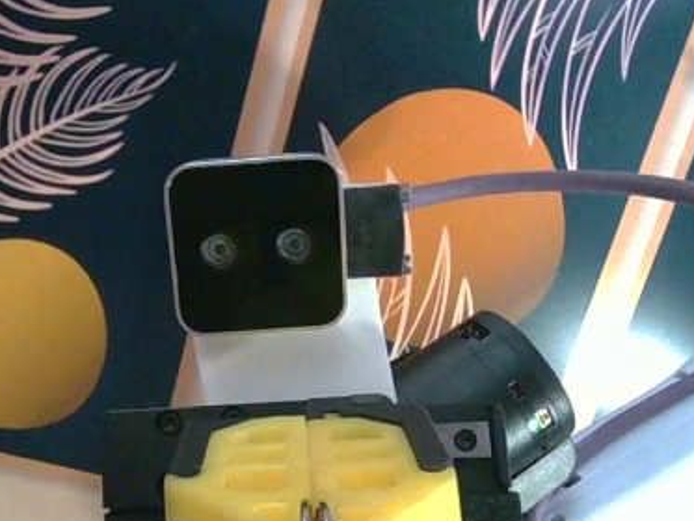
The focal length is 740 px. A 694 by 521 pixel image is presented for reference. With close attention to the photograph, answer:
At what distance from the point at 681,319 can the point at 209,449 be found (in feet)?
2.197

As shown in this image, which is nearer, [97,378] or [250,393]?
[250,393]

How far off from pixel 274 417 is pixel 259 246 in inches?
1.76

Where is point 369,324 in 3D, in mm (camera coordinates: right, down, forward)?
(6, 17, 194)

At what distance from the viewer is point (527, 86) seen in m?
0.658

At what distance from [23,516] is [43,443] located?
3.06 inches

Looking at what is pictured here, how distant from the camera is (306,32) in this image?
2.048ft

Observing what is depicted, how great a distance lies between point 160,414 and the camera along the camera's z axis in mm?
173

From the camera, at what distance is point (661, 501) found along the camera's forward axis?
299 mm

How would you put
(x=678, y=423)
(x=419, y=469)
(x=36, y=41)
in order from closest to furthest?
(x=419, y=469), (x=678, y=423), (x=36, y=41)

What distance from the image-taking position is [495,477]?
0.618ft

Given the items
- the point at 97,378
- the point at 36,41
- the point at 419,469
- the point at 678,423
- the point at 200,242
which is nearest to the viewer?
the point at 419,469

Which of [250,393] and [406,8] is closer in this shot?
[250,393]

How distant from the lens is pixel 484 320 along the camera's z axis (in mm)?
276

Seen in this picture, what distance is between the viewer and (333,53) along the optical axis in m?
0.631

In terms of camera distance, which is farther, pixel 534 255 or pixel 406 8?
pixel 534 255

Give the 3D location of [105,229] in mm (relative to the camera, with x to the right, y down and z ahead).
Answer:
(-211, -27, 628)

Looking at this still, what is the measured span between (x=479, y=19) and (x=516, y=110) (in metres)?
0.082

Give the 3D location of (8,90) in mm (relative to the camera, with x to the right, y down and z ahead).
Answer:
(-281, -142, 597)

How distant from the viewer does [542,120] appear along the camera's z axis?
0.665 m

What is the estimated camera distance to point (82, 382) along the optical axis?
647 mm

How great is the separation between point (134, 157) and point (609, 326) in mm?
456

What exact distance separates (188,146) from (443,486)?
546 millimetres
